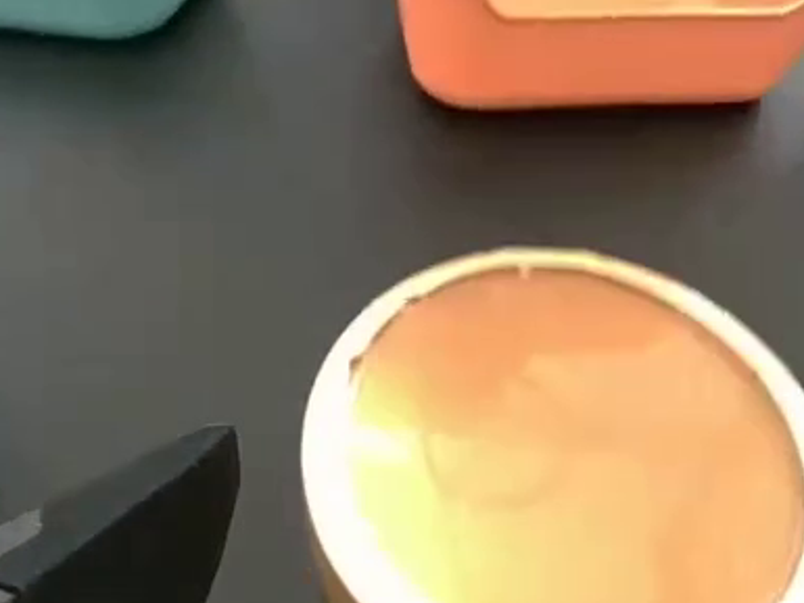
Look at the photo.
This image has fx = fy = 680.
To drag the teal bin seen at x=74, y=1 toward the middle of the image, which side of it do you hold, left or right?
Answer: right
Is it false that the teal bin seen at x=74, y=1 sits left of the photo's centre?
Answer: no
